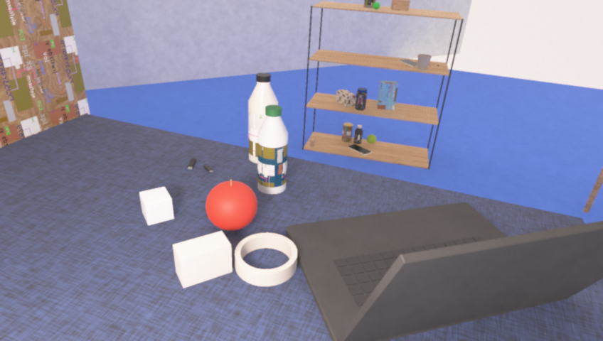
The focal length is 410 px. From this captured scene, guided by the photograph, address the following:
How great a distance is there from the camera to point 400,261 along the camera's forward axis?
12.29 inches

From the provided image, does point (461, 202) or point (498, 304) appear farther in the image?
point (461, 202)

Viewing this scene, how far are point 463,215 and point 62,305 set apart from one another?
64.2 cm

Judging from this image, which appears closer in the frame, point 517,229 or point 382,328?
point 382,328

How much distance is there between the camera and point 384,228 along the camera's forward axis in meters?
0.685

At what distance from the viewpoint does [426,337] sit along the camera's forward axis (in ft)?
1.663

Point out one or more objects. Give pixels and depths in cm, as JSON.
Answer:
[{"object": "laptop", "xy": [438, 274], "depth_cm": 34.9}, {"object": "cube", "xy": [156, 205], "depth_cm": 66.9}, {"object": "bottle", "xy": [272, 152], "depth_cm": 74.3}]

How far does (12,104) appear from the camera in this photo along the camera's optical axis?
90.2 cm

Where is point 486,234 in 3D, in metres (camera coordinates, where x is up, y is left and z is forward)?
(-0.108, -0.312, 0.687)

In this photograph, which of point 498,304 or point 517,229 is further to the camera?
point 517,229

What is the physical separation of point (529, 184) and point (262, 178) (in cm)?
212.6

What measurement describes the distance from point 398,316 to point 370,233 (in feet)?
0.819

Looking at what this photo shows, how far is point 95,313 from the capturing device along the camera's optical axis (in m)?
0.512

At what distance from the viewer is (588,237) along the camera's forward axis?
373mm

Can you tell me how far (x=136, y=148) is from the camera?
0.928 metres

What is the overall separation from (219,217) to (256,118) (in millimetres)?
280

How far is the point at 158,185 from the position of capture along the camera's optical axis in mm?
793

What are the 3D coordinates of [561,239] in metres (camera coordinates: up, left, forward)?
(-0.060, -0.228, 0.356)
